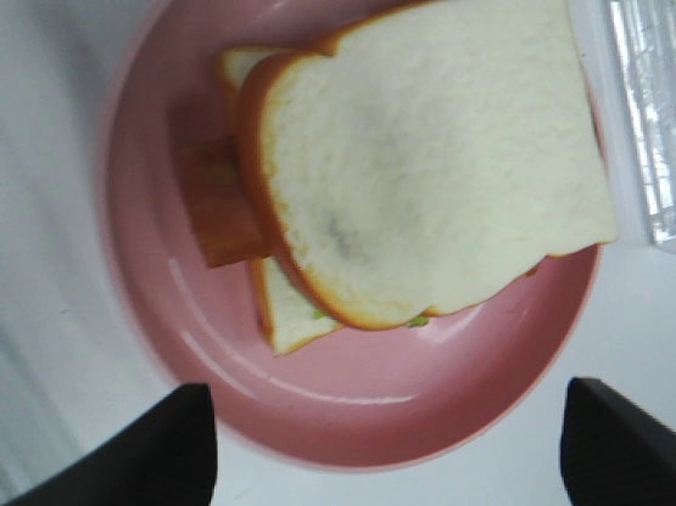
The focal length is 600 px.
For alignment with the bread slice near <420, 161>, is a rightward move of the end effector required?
yep
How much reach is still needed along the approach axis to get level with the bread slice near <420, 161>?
~3.6 in
